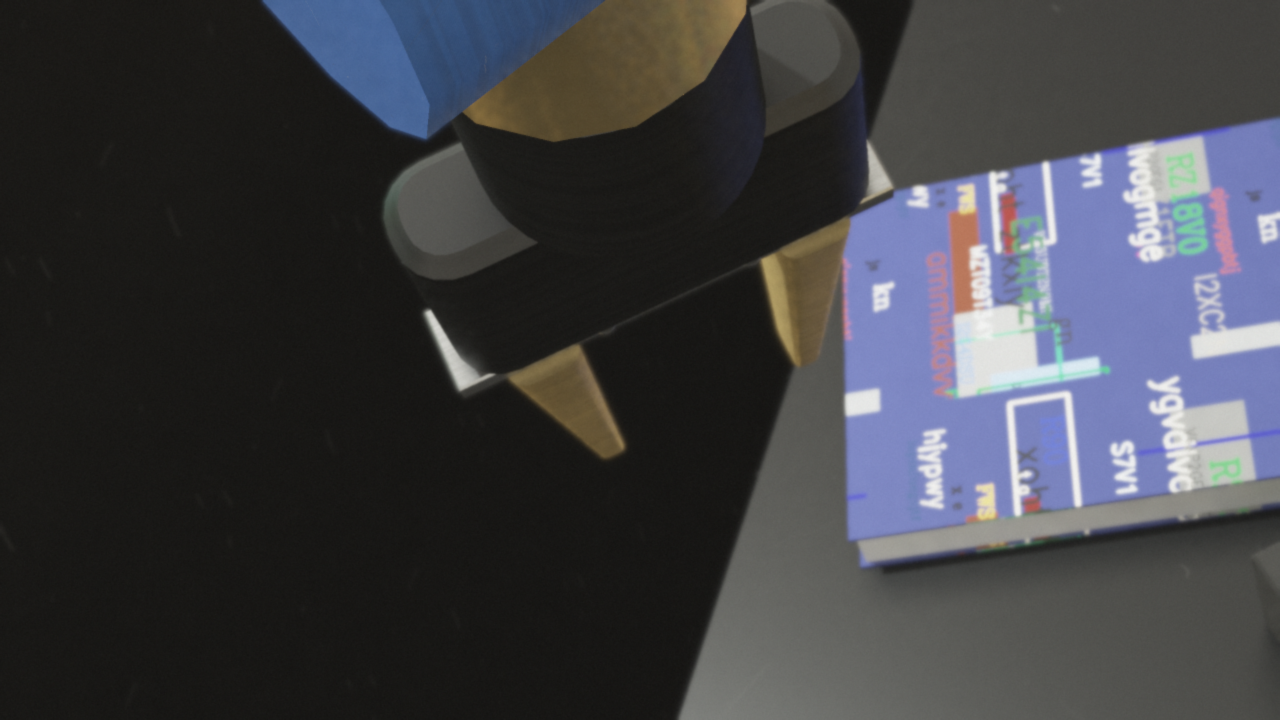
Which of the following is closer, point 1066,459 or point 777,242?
point 777,242

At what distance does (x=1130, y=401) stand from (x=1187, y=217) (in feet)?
0.257

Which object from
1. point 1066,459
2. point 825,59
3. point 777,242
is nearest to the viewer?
point 825,59

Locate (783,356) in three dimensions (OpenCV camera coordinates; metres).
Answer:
(0.110, -0.003, 1.741)

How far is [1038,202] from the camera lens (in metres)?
0.796

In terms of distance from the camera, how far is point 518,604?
1374mm

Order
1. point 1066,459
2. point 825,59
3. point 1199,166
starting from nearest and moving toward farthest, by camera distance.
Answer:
point 825,59 → point 1066,459 → point 1199,166

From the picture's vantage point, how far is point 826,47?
0.426 meters

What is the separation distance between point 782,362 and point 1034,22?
0.874m

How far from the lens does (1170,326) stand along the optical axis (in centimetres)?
74.4

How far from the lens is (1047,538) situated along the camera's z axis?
0.728 metres

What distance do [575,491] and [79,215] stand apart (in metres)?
0.509

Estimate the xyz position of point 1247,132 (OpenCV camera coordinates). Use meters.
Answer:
(0.210, -0.079, 0.785)

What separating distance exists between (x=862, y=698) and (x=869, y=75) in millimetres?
1223

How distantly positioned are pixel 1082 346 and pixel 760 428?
0.959 meters

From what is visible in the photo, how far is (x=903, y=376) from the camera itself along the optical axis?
76.7cm

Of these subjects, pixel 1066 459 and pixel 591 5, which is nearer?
pixel 591 5

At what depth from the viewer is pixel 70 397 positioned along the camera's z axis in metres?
0.993

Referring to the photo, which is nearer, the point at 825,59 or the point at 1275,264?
the point at 825,59

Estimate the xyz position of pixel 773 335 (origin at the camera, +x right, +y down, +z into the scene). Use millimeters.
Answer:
(101, -19, 1720)

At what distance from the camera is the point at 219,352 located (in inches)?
42.90

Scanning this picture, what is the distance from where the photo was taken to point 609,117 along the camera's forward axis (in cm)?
35.6

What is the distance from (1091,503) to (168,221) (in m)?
0.505
